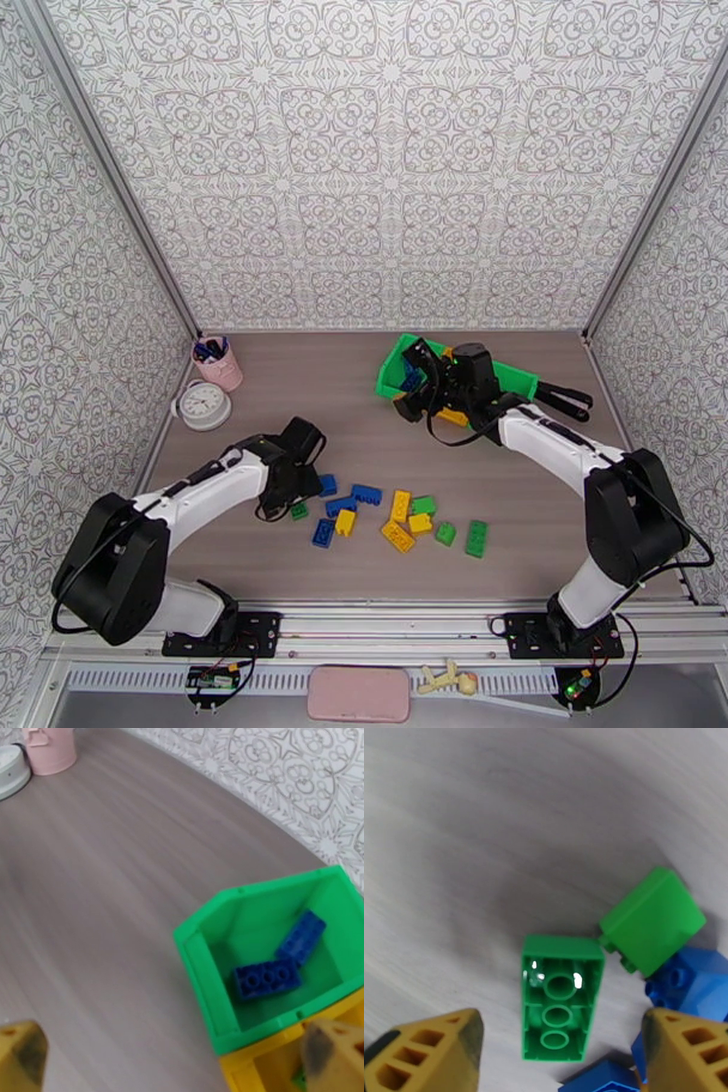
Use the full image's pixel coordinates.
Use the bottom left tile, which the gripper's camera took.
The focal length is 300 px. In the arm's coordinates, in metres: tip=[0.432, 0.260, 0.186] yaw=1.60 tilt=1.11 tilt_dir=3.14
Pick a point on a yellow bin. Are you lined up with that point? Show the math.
Yellow bin: pixel (237, 1079)
Where the gripper would land if lowered straight down: (167, 1068)
Gap right in the picture ~ 0.054 m
Gap up in the picture ~ -0.014 m
Picture right, in the arm's axes = (cos(yaw), sin(yaw)) = (cos(1.60), sin(1.60)) = (-0.029, 1.000)
Picture up, in the arm's axes = (-sin(yaw), cos(yaw)) = (-1.000, -0.029)
Move = gap right * picture right + gap up * picture up = 0.054 * (-0.029, 1.000) + (-0.014) * (-1.000, -0.029) = (0.012, 0.054) m
Target = tip + move = (0.432, 0.260) + (0.012, 0.054) = (0.444, 0.314) m
Length of the move = sqrt(0.012**2 + 0.054**2) = 0.055 m
Lined up (within 0.02 m)? 0.055 >= 0.02, so no
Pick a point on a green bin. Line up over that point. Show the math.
Green bin: pixel (248, 922)
Where the gripper would land if lowered straight down: (167, 1068)
Gap right in the picture ~ 0.078 m
Gap up in the picture ~ 0.136 m
Picture right, in the arm's axes = (cos(yaw), sin(yaw)) = (cos(1.60), sin(1.60)) = (-0.029, 1.000)
Picture up, in the arm's axes = (-sin(yaw), cos(yaw)) = (-1.000, -0.029)
Move = gap right * picture right + gap up * picture up = 0.078 * (-0.029, 1.000) + 0.136 * (-1.000, -0.029) = (-0.138, 0.074) m
Target = tip + move = (0.432, 0.260) + (-0.138, 0.074) = (0.294, 0.334) m
Length of the move = sqrt((-0.138)**2 + 0.074**2) = 0.157 m
Lined up to begin with (within 0.02 m)? 0.157 >= 0.02, so no
